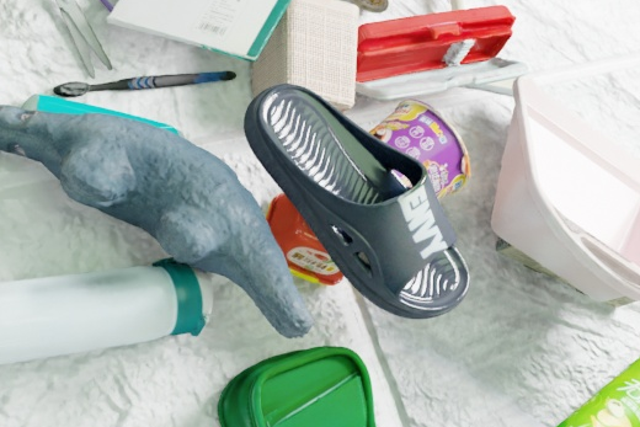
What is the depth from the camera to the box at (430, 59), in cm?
121.3
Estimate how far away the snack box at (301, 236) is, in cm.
107.5
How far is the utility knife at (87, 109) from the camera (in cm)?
103.1
